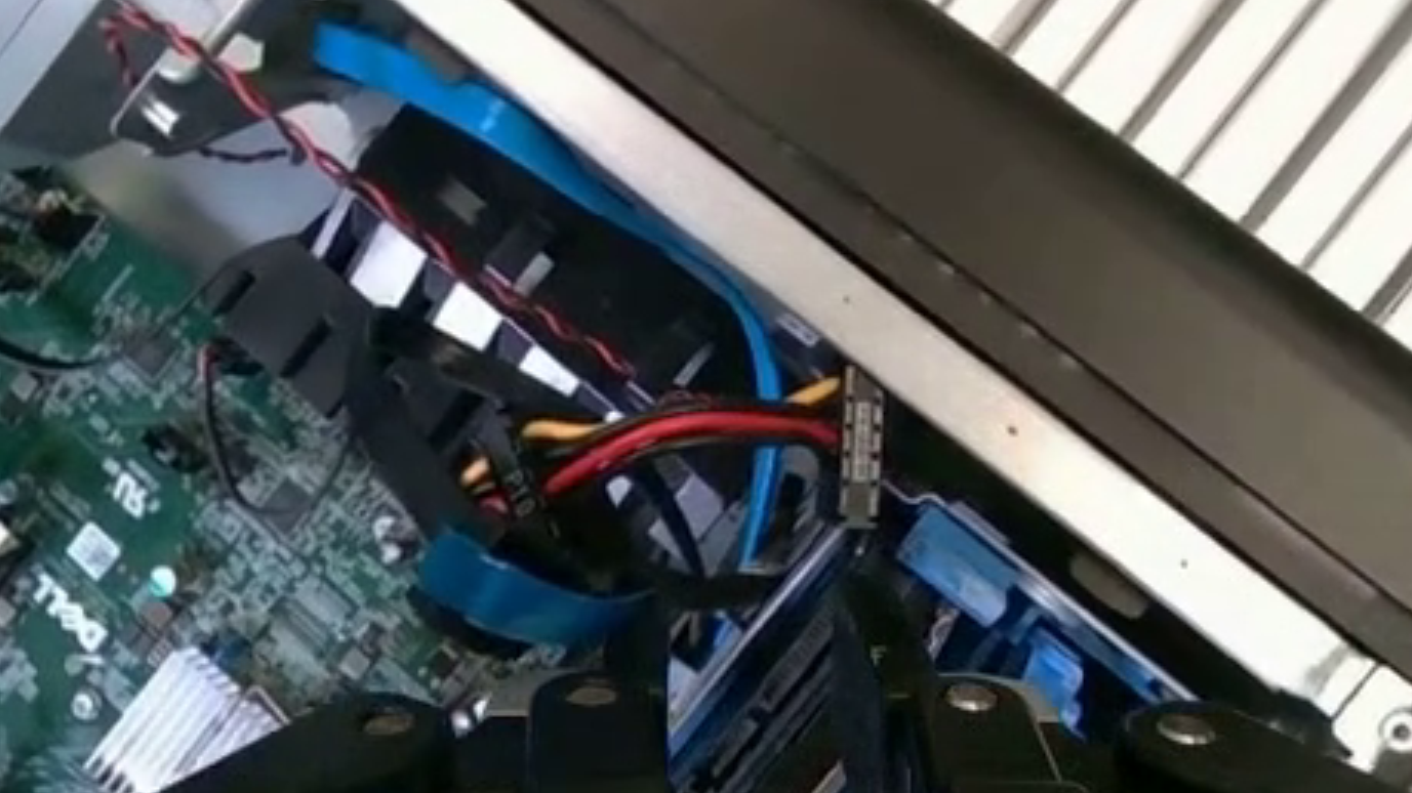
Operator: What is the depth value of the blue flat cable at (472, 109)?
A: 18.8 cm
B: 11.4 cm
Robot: A
